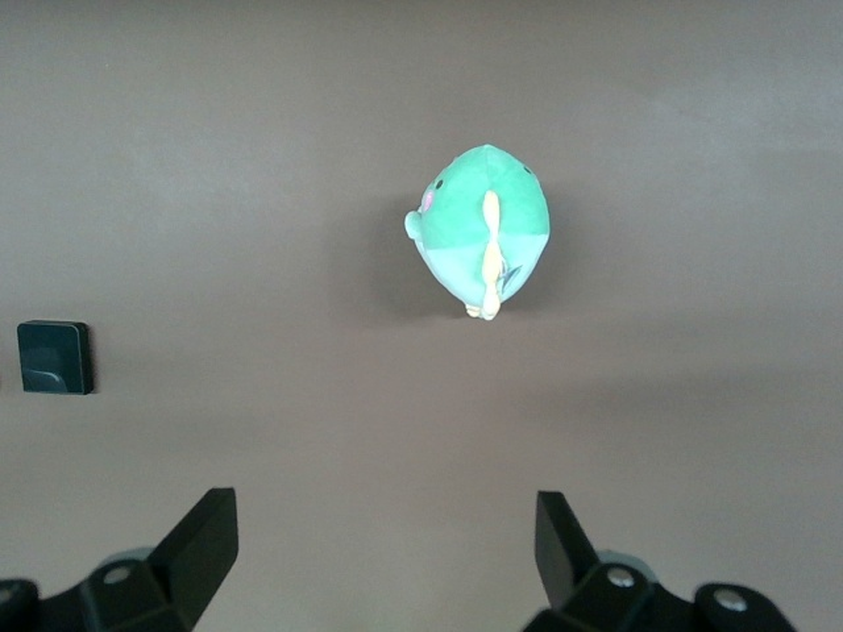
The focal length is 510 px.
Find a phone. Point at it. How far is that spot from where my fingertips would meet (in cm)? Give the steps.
Where the fingertips would meet: pixel (391, 503), depth ≈ 16.4 cm
Phone: pixel (53, 357), depth ≈ 58.3 cm
Forward = object depth - fingertip depth = 58.3 - 16.4 = 41.9 cm
Right of the fingertips ≈ -41.8 cm
Down from the fingertips ≈ -1.4 cm
Distance = √(forward² + right² + down²) = √(41.9² + (-41.8)² + (-1.4)²) = 59.2 cm
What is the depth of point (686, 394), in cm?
58.2
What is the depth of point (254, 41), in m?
0.527
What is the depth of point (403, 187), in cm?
55.0
